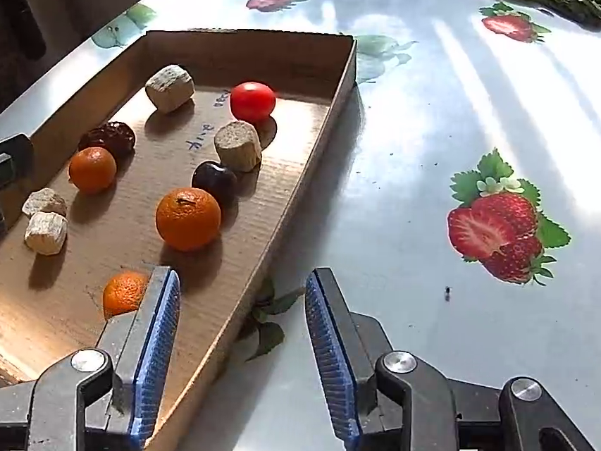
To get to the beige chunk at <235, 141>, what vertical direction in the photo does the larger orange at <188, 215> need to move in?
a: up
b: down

a

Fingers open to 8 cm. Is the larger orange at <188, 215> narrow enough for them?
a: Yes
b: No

a

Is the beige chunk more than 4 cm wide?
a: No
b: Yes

a

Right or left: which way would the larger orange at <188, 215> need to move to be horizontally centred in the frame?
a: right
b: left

a

